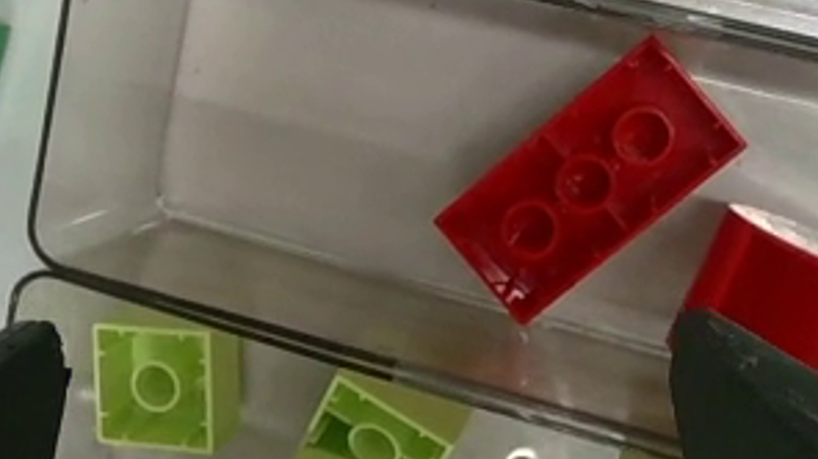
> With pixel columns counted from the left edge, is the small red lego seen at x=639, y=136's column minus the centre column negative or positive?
Positive.
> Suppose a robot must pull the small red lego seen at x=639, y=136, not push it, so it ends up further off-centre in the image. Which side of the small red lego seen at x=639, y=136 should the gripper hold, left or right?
Right.
